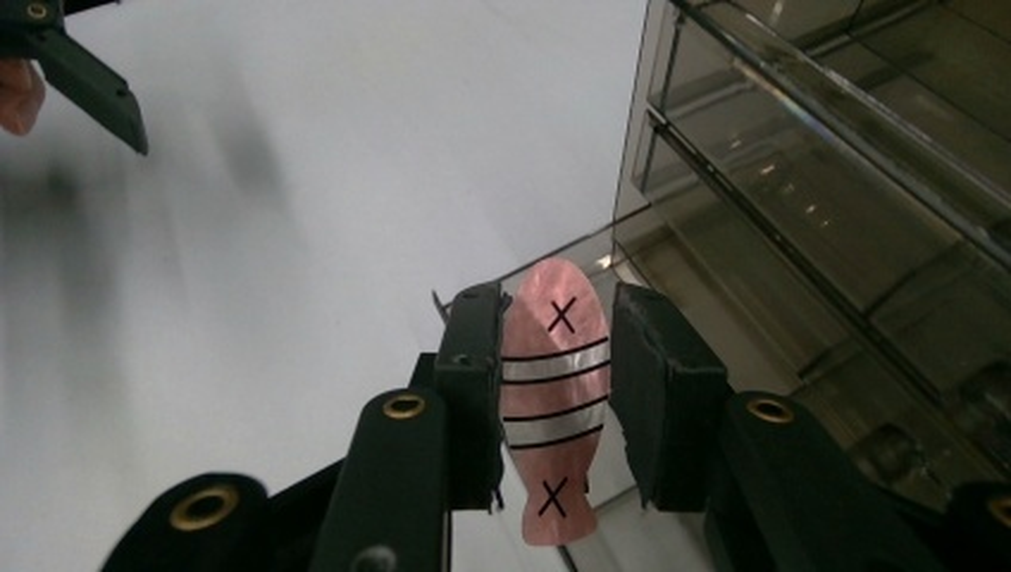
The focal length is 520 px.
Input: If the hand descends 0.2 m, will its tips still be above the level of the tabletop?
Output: no
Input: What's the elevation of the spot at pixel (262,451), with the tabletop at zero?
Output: 0.000 m
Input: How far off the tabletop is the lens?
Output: 0.170 m
